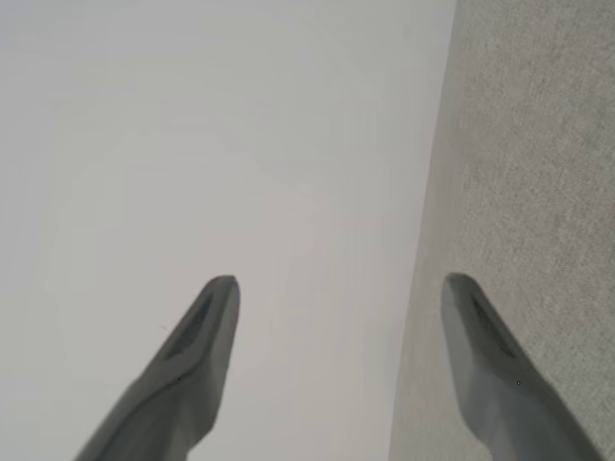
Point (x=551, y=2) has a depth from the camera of 0.207 m.
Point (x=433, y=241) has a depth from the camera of 0.406 m.
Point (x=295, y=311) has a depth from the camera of 0.752 m.
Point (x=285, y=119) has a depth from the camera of 0.600 m.
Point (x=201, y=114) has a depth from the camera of 0.589 m.
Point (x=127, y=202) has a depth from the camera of 0.621 m.
